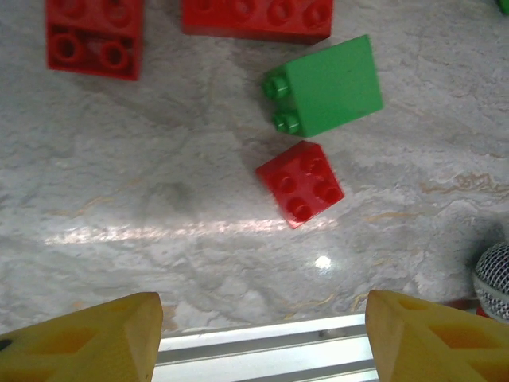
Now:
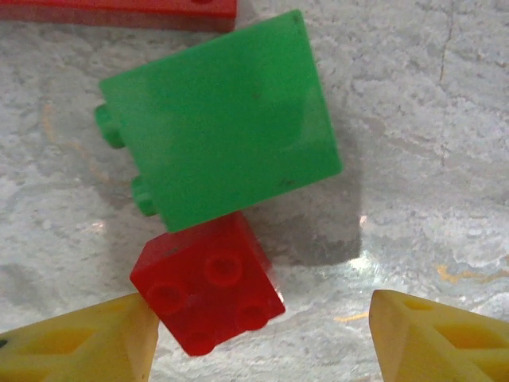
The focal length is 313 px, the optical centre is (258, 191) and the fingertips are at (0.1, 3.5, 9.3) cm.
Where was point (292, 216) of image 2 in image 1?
[340, 150]
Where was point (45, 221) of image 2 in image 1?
[201, 153]
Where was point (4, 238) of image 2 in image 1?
[176, 164]
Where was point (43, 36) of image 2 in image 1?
[216, 44]
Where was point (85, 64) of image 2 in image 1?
[235, 60]
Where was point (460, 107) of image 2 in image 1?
[427, 86]
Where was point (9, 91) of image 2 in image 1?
[194, 74]
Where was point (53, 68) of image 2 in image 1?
[219, 62]
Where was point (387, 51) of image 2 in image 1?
[390, 56]
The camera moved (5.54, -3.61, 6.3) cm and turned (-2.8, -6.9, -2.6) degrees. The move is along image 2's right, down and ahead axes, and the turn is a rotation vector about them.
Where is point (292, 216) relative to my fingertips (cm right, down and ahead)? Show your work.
In image 1: (340, 150)
Lens distortion: small
With the camera's turn undone = (340, 150) rotated by (2.8, 6.9, 2.6) degrees = (385, 137)
Shift in x = 385 - 292 = 93 px
Pixels from centre = 385 - 258 = 127 px
Depth = (focal length × move right - pixels from centre × move ahead) / shift = (313 × 5.54 - 127 × 6.3) / 93 = (1734.02 - 800.1) / 93 = 933.92 / 93 = 10.0 cm
Right of the camera = (x - centre x) × depth / focal length = (292 - 258) × 10.0 / 313 = 1.1 cm
Down from the camera = (y - centre y) × depth / focal length = (216 - 191) × 10.0 / 313 = 0.8 cm
Offset = (right, down, depth) - fingertips = (1.1, 0.8, 10.0) - (0.1, 3.5, 9.3) = (1.0, -2.7, 0.7) cm
Is that point where the fingertips would close? no
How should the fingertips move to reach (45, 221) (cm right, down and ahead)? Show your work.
In image 1: (201, 153)
Lens distortion: small
With the camera's turn undone = (201, 153) rotated by (2.8, 6.9, 2.6) degrees = (241, 136)
Shift in x = 241 - 45 = 196 px
Pixels from centre = 241 - 258 = -17 px
Depth = (focal length × move right - pixels from centre × move ahead) / shift = (313 × 5.54 - (-17) × 6.3) / 196 = (1734.02 - (-107.1)) / 196 = 1841.12 / 196 = 9.4 cm
Right of the camera = (x - centre x) × depth / focal length = (45 - 258) × 9.4 / 313 = -6.4 cm
Down from the camera = (y - centre y) × depth / focal length = (221 - 191) × 9.4 / 313 = 0.9 cm
Offset = (right, down, depth) - fingertips = (-6.4, 0.9, 9.4) - (0.1, 3.5, 9.3) = (-6.5, -2.6, 0.1) cm
Is that point where the fingertips would close? no
